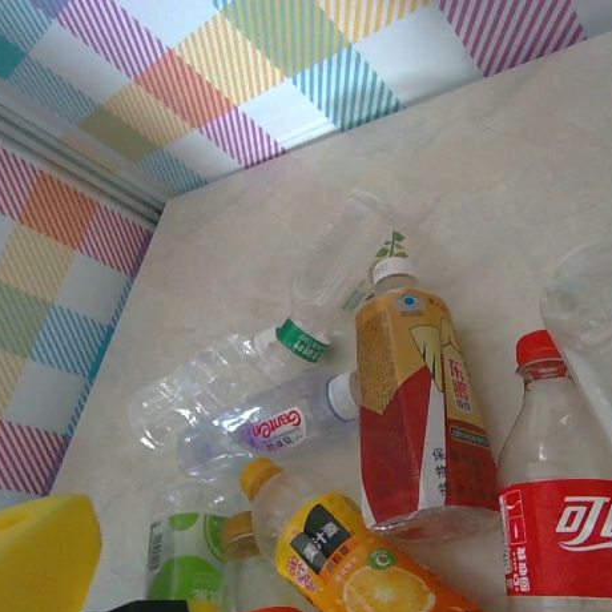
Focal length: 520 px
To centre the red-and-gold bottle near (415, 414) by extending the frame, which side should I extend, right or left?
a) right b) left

a

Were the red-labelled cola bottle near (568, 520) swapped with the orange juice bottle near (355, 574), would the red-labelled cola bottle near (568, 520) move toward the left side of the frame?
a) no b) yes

b

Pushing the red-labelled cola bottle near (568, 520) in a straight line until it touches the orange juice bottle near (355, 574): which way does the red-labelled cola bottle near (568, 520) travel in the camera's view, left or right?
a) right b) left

b

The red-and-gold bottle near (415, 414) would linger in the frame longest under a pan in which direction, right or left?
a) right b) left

a

